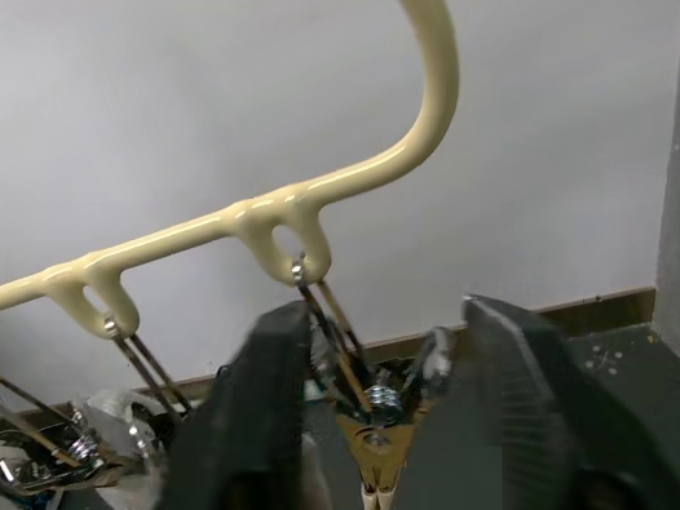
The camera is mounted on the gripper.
[INFO] the surface at (x=255, y=426)–the surface at (x=422, y=153) distance (inches): 3.4
[INFO] the surface at (x=560, y=373) depth (inches): 2.9
[INFO] sensor-to-surface at (x=255, y=426) distance (inches): 2.6
[INFO] spatial distance the surface at (x=560, y=373) to the surface at (x=499, y=313) (inches): 0.9
[INFO] the surface at (x=553, y=350) vs the surface at (x=422, y=153) nearer: surface at (x=553, y=350)
[INFO] depth of the surface at (x=499, y=313) (inches): 3.7
[INFO] the surface at (x=526, y=349) depth estimate (inches): 3.2
[INFO] lens-to-surface at (x=300, y=363) distance (inches): 3.2
